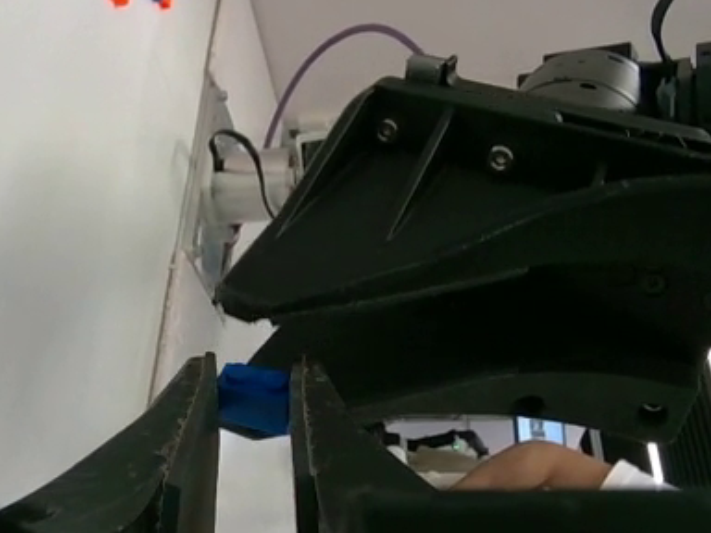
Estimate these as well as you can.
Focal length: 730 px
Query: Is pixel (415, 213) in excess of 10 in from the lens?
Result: No
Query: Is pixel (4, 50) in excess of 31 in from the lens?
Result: No
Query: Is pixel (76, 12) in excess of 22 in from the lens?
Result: No
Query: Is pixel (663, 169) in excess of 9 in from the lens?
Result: No
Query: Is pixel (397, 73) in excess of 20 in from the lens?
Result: Yes
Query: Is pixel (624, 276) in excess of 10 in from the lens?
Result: No
